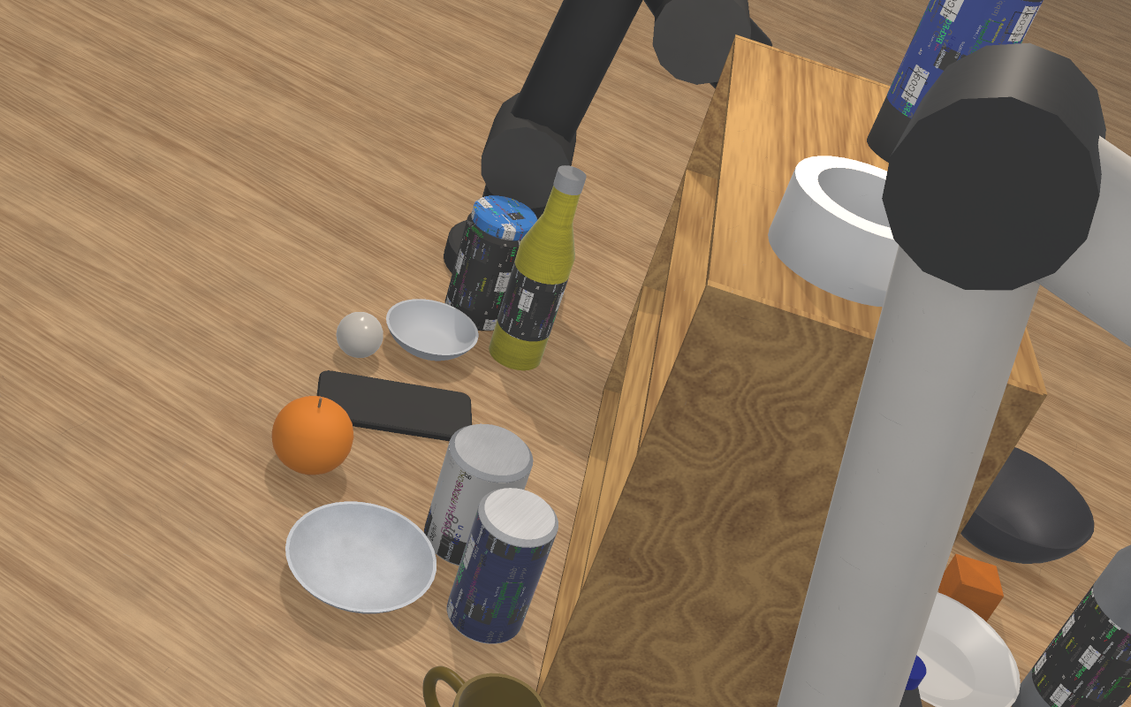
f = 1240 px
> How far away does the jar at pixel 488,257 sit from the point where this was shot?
1.34 metres
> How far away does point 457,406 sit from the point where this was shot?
1.27 metres
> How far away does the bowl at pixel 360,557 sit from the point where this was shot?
1.07 metres
